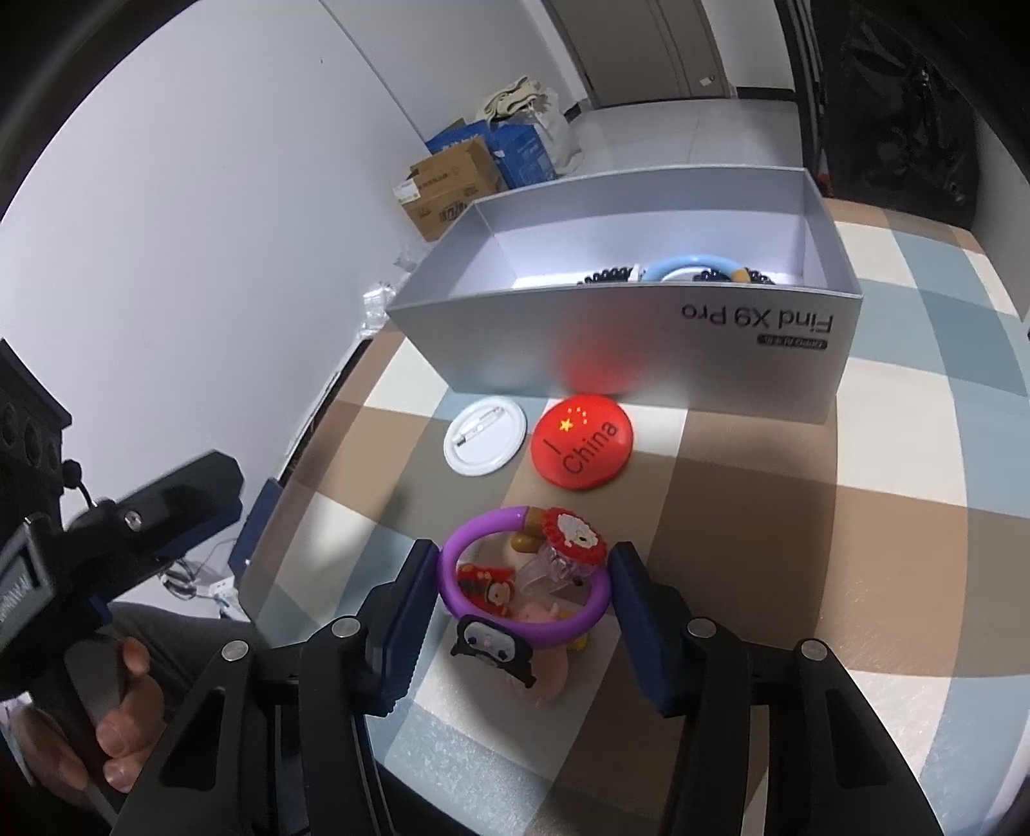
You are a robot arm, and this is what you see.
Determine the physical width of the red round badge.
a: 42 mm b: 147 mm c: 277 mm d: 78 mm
a
